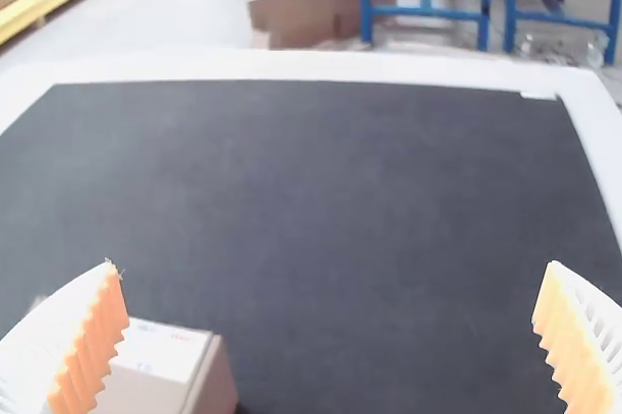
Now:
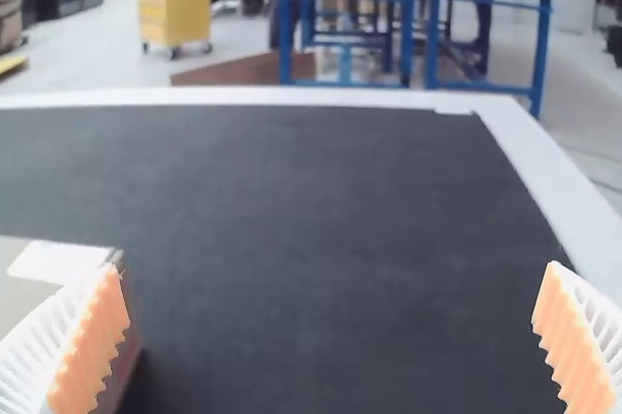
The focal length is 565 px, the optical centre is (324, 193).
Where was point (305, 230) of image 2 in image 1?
[388, 258]
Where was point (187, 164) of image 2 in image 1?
[270, 164]
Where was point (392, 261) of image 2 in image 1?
[468, 301]
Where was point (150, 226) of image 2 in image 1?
[235, 249]
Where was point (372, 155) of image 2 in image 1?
[455, 155]
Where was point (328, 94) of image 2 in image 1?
[410, 65]
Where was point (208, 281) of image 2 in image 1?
[293, 322]
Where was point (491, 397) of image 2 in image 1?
out of view
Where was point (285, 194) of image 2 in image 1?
[369, 210]
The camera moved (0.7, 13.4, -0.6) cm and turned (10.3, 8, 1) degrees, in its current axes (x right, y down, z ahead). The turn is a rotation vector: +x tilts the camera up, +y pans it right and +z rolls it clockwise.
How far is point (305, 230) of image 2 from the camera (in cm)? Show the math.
In image 1: (388, 258)
Lens distortion: small
With the camera's turn undone = (388, 258) rotated by (-10.3, -8, -1) degrees = (312, 363)
Parallax in y = 363 − 230 = 133 px
Pixels from centre = 363 − 193 = 170 px
Depth = (focal length × move down − pixels from centre × move ahead) / parallax = (565 × 13.4 − 170 × (-0.6)) / 133 = (7571 − (-102)) / 133 = 7673 / 133 = 57.7 cm
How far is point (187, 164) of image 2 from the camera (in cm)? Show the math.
In image 1: (270, 164)
Lens distortion: small
With the camera's turn undone = (270, 164) rotated by (-10.3, -8, -1) degrees = (188, 268)
Parallax in y = 268 − 164 = 104 px
Pixels from centre = 268 − 193 = 75 px
Depth = (focal length × move down − pixels from centre × move ahead) / parallax = (565 × 13.4 − 75 × (-0.6)) / 104 = (7571 − (-45)) / 104 = 7616 / 104 = 73.2 cm
